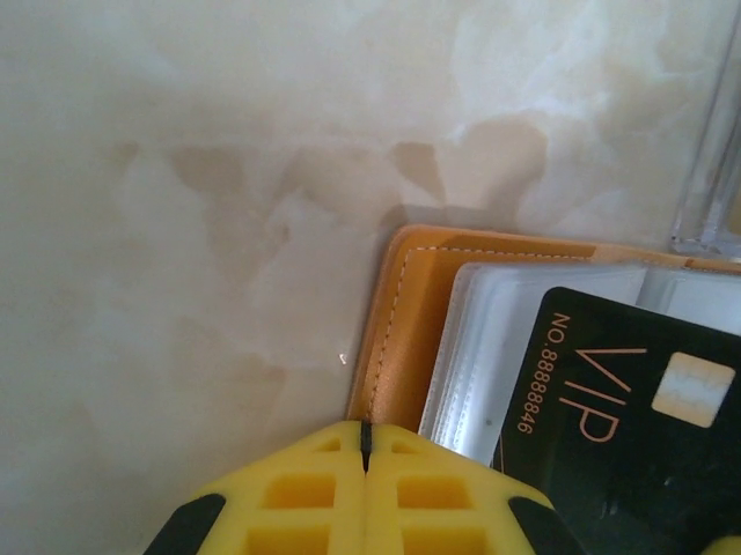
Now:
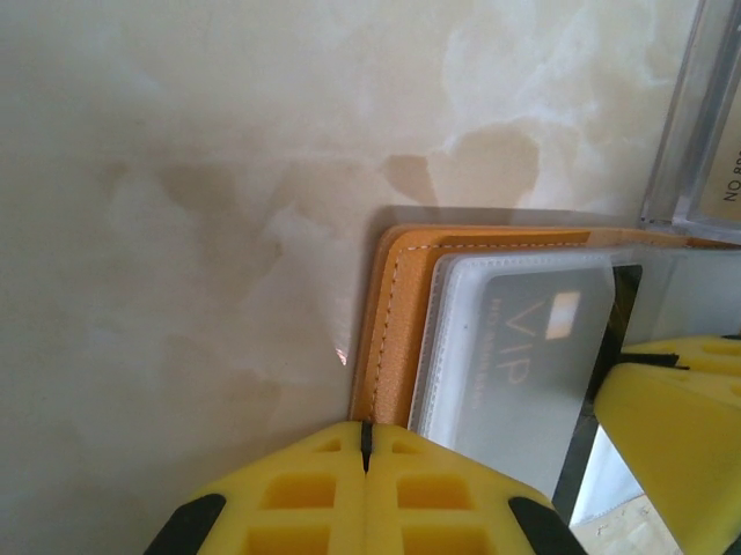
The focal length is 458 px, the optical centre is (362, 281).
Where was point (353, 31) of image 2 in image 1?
[364, 16]
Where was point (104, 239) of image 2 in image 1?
[114, 219]
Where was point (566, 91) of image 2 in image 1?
[576, 82]
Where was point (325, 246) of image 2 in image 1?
[333, 232]
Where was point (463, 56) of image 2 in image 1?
[473, 43]
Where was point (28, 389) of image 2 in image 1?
[37, 366]
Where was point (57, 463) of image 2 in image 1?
[65, 441]
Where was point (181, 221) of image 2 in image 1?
[190, 203]
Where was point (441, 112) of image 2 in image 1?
[450, 100]
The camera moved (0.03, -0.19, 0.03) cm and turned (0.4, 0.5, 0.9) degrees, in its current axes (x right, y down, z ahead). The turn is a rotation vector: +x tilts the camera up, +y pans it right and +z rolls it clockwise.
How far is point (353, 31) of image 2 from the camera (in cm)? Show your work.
Match in image 1: (364, 16)
Lens distortion: small
Corrected for the turn = (364, 16) rotated by (-0.4, -0.5, -0.9) degrees = (356, 20)
Disparity in y = 20 − 31 = -11 px
Pixels from centre = 20 − 281 = -261 px
Depth = (focal length × move down − pixels from centre × move ahead) ÷ disparity = (458 × (-0.19) − (-261) × 0.03) ÷ (-11) = (-87.02 − (-7.83)) ÷ (-11) = -79.19 ÷ (-11) = 7.2 cm
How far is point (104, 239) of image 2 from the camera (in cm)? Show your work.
Match in image 1: (114, 219)
Lens distortion: small
Corrected for the turn = (114, 219) rotated by (-0.4, -0.5, -0.9) degrees = (108, 226)
Disparity in y = 226 − 239 = -13 px
Pixels from centre = 226 − 281 = -55 px
Depth = (focal length × move down − pixels from centre × move ahead) ÷ disparity = (458 × (-0.19) − (-55) × 0.03) ÷ (-13) = (-87.02 − (-1.65)) ÷ (-13) = -85.37 ÷ (-13) = 6.6 cm
